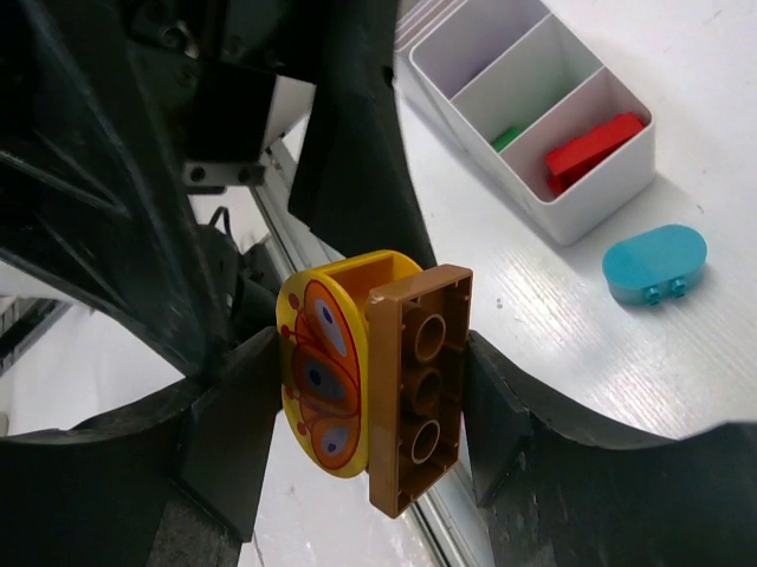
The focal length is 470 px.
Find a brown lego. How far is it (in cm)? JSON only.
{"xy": [419, 313], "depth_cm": 11.2}
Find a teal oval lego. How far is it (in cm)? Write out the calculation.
Pixel: (653, 266)
Edge pixels: (646, 233), (668, 297)
Size in the image = sqrt((668 - 646)**2 + (297 - 233)**2) = 68 px
Physical size ~ 4.5 cm
Distance from the camera = focal length * physical size / size in the image = 470 * 4.5 / 68 = 31.1 cm
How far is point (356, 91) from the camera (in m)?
0.155
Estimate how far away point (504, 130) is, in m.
0.373
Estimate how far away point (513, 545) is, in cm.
8.0
